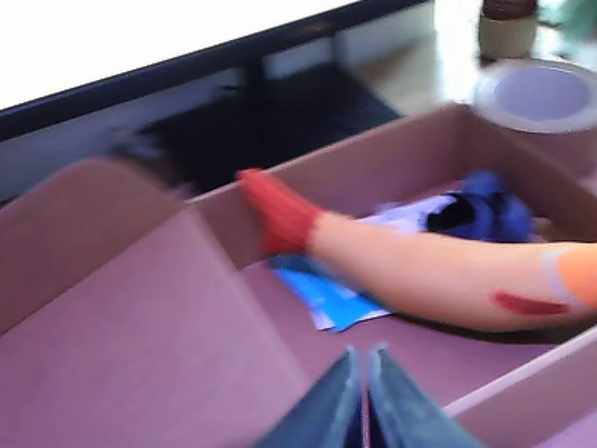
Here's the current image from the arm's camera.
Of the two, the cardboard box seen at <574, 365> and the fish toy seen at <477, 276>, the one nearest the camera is the cardboard box.
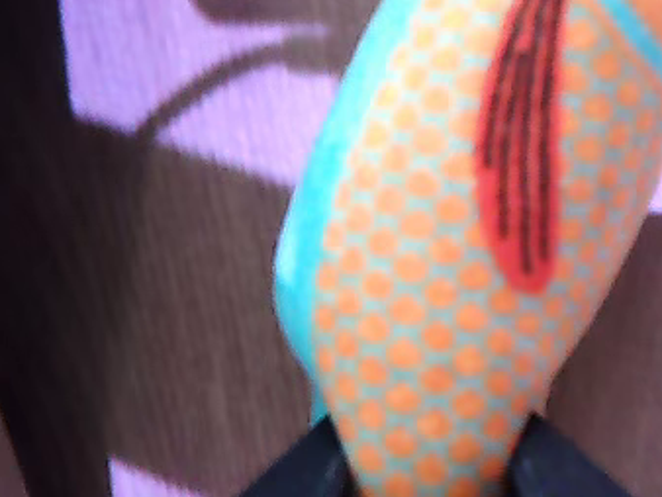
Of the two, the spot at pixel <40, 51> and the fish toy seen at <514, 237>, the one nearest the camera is the fish toy seen at <514, 237>.
